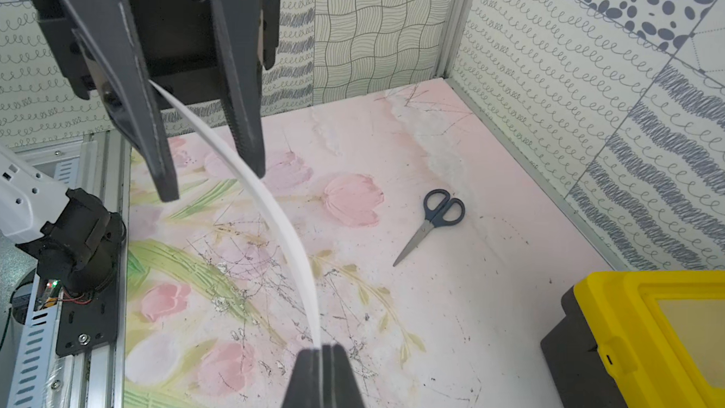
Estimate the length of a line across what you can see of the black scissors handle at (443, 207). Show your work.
True size ≈ 7.0 cm
Edge pixels: (424, 209), (464, 205)
Apparent size = √((464 - 424)² + (209 - 205)²) = 40 px
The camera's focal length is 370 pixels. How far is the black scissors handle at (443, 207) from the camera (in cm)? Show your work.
Depth = focal length × true size / apparent size = 370 × 7.0 / 40 = 64.8 cm
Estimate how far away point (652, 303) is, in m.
0.339
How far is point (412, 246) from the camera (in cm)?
57.7
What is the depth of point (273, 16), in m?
0.185
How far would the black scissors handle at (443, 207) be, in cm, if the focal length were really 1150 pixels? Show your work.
Depth = focal length × true size / apparent size = 1150 × 7.0 / 40 = 201.2 cm
